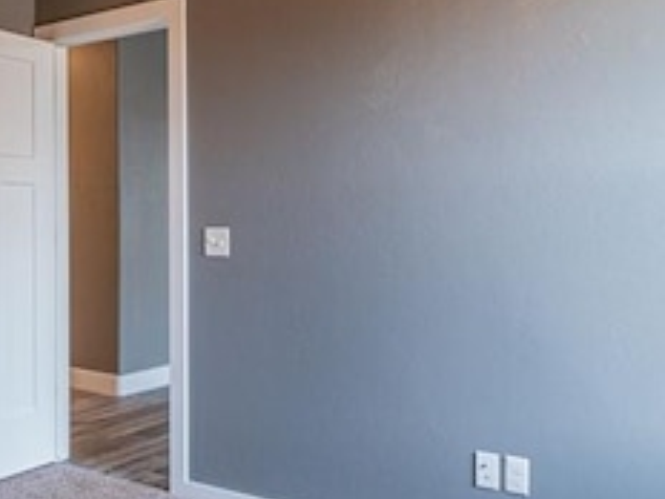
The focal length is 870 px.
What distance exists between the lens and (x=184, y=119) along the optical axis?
3447mm

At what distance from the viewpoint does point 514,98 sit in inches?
111

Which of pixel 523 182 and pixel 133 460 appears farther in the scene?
pixel 133 460

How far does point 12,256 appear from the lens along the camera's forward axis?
144 inches

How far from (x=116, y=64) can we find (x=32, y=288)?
7.17 ft

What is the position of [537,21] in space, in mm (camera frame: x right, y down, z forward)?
(602, -699, 2787)

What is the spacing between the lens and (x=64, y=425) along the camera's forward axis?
3.98 meters

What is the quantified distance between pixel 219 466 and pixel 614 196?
179 cm

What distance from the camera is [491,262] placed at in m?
2.89

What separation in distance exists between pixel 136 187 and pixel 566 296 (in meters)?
3.49

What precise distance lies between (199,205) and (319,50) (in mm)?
783

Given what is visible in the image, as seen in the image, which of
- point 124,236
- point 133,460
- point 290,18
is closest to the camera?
point 290,18

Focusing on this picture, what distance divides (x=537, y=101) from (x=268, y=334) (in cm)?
127

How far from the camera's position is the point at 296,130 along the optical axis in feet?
10.6

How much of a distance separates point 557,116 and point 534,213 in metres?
0.30

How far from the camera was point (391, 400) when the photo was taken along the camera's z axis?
10.2 feet

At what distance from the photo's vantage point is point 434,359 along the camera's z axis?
3.00m

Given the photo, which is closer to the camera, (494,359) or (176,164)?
(494,359)

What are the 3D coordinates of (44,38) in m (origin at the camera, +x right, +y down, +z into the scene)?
(-1.34, -0.98, 3.84)

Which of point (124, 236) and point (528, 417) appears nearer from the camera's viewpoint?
point (528, 417)

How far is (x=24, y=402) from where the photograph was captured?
12.3ft

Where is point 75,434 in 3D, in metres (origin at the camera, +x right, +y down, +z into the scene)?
(-1.36, 0.98, 4.47)

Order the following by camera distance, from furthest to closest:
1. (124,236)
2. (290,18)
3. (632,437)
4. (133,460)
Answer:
(124,236) → (133,460) → (290,18) → (632,437)
